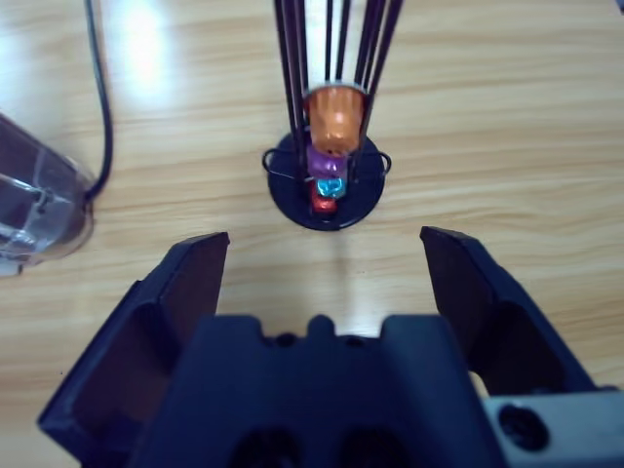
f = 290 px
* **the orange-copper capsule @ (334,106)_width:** 26 mm
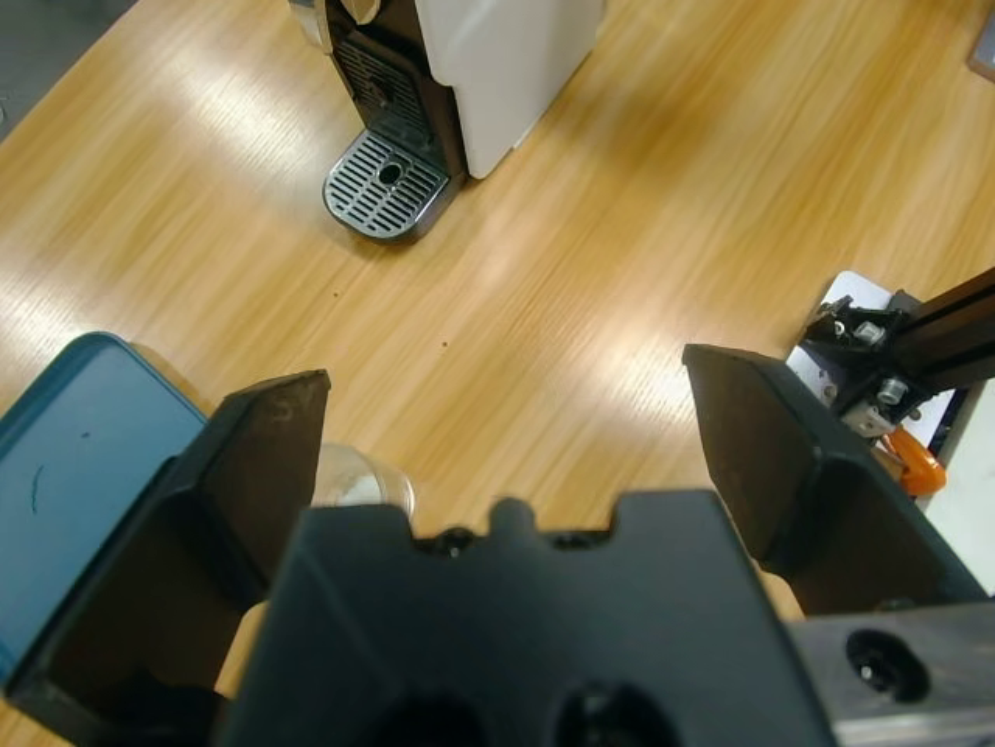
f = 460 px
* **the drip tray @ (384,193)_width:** 88 mm
